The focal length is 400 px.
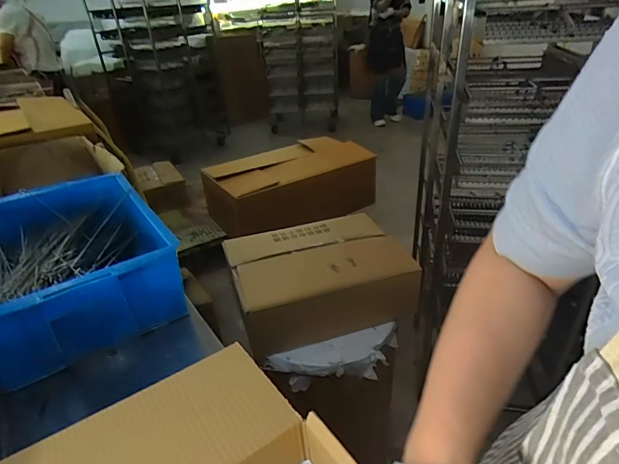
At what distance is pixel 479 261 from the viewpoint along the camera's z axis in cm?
36.0

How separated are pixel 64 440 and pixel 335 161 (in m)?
1.208

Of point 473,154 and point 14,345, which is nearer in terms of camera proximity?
point 14,345

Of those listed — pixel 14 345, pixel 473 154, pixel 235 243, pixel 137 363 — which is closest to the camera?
pixel 14 345

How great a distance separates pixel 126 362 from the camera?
25.27 inches

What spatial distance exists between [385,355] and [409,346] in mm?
735

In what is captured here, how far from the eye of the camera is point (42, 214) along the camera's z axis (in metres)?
0.845

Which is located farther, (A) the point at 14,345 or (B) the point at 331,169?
(B) the point at 331,169

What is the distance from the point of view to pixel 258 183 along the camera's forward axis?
132.3cm

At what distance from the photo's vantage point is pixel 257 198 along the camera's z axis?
131.1 centimetres

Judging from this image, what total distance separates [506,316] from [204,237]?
1.834 metres

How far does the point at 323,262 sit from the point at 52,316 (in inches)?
20.15

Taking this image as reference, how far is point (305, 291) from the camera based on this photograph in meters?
0.826

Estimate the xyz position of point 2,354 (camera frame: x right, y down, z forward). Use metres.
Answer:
(-0.425, 0.169, 0.561)

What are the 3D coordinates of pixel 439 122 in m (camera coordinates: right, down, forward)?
(0.382, -0.323, 1.188)

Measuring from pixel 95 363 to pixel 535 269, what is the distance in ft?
2.058

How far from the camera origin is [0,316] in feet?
1.697

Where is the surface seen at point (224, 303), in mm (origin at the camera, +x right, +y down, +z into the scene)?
(-419, 350, 1992)

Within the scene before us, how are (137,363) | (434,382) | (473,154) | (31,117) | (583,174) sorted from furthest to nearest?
(31,117) → (473,154) → (137,363) → (434,382) → (583,174)

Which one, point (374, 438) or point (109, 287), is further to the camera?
point (374, 438)

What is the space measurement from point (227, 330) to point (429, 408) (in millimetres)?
1800

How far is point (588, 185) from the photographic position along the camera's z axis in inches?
8.40

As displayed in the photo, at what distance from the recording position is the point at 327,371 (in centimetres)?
84.0
